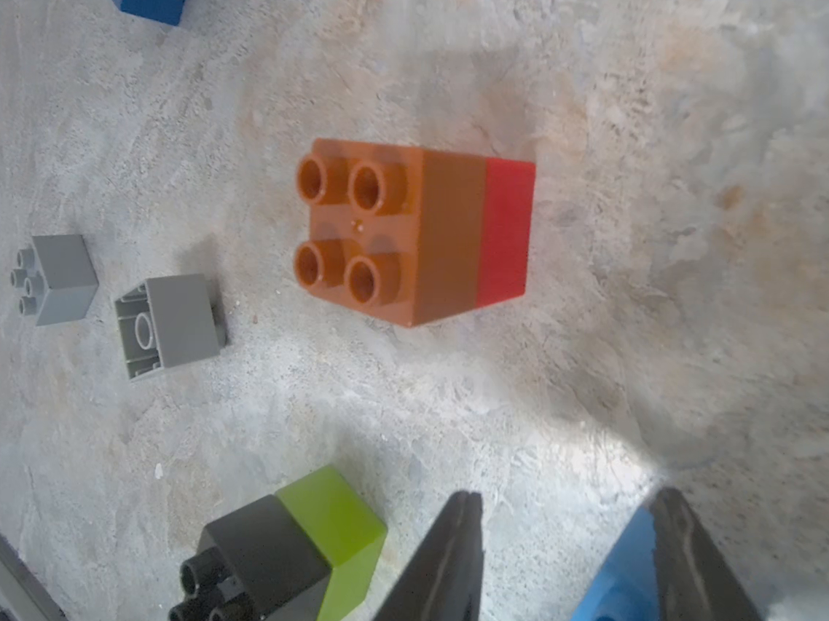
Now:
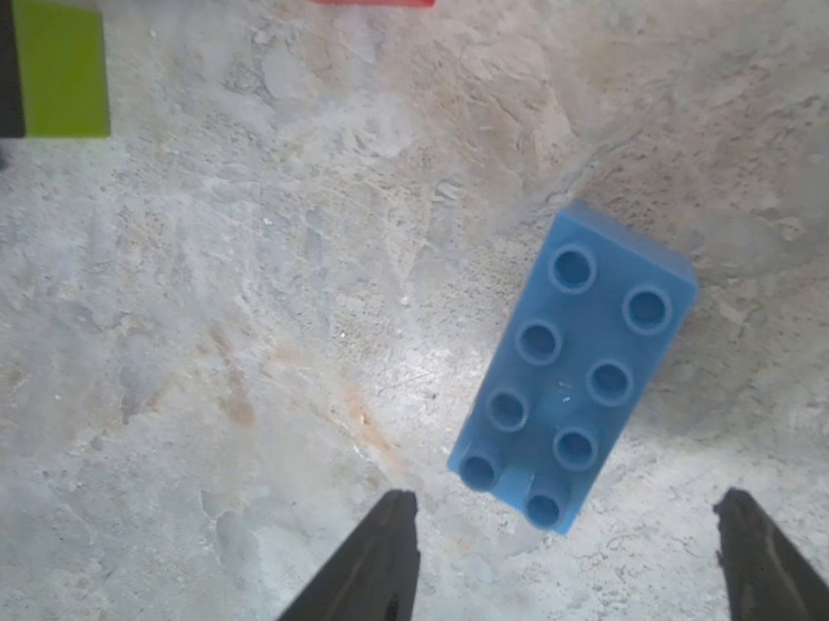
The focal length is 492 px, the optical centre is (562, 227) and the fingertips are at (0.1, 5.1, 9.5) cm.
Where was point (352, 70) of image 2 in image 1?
[456, 332]
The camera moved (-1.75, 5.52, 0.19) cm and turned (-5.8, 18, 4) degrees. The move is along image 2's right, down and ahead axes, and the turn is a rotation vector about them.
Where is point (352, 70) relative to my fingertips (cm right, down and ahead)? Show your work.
Match in image 1: (456, 332)
Lens distortion: small
Corrected for the turn = (456, 332) rotated by (5.8, -18, -4) degrees = (287, 304)
Parallax in y = 304 − 70 = 234 px
Pixels from centre = 304 − 227 = 77 px
Depth = (focal length × move down − pixels from centre × move ahead) / parallax = (492 × 5.52 − 77 × 0.19) / 234 = (2715.84 − 14.63) / 234 = 2701.21 / 234 = 11.5 cm
Right of the camera ≈ -5.0 cm
Down from the camera ≈ -3.5 cm
From the fingertips = (right, down, depth) − fingertips = (-5.0, -3.5, 11.5) − (0.1, 5.1, 9.5) = (-5.1, -8.6, 2.0) cm
Between the fingers? no
